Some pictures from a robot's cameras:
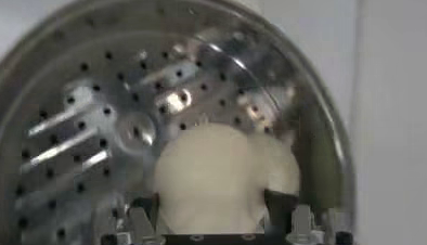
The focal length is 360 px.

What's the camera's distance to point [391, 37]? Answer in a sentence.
The depth is 0.577 meters.
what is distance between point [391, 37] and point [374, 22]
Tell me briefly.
Close to 0.057 meters.
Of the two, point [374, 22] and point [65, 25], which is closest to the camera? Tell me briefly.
point [65, 25]
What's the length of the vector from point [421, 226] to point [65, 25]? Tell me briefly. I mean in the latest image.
Approximately 0.464 meters.
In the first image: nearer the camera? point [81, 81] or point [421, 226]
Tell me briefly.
Going with point [81, 81].
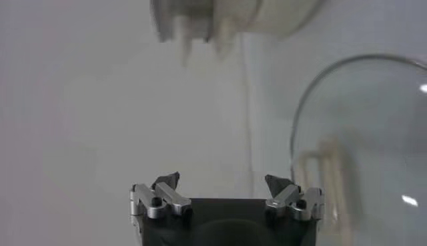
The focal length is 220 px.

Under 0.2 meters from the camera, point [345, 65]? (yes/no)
No
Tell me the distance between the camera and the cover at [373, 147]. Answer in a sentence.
It's about 0.237 meters away.
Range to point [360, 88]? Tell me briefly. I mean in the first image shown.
0.611 meters, roughly.
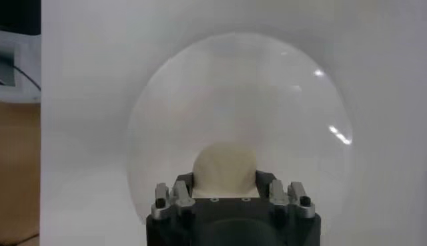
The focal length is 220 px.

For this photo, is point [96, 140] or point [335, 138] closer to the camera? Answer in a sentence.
Point [96, 140] is closer.
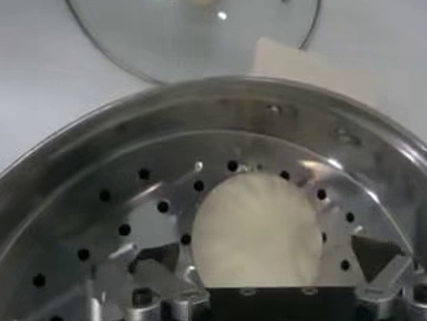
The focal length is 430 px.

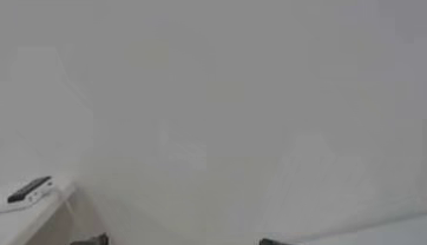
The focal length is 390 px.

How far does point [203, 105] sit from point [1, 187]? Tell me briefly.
Straight line: 0.386 meters.
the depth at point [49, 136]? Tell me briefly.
0.628 meters from the camera.
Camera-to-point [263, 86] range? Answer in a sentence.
That's 0.597 meters.
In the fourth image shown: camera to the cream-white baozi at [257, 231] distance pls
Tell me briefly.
Depth: 0.223 meters.
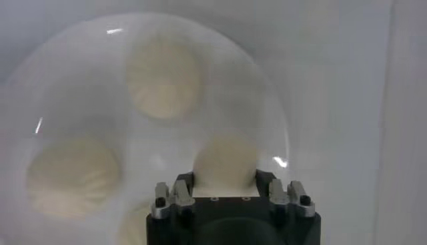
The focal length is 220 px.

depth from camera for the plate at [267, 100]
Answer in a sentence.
Its depth is about 0.264 meters.
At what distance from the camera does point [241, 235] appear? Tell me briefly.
Somewhere near 0.132 meters.
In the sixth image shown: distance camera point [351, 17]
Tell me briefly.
Looks like 0.309 meters.
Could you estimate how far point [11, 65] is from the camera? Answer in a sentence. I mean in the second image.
I'd estimate 0.578 meters.
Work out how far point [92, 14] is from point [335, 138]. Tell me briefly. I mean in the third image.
About 0.377 meters, straight-line.
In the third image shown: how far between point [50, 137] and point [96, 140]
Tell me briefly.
Somewhere around 0.053 meters.
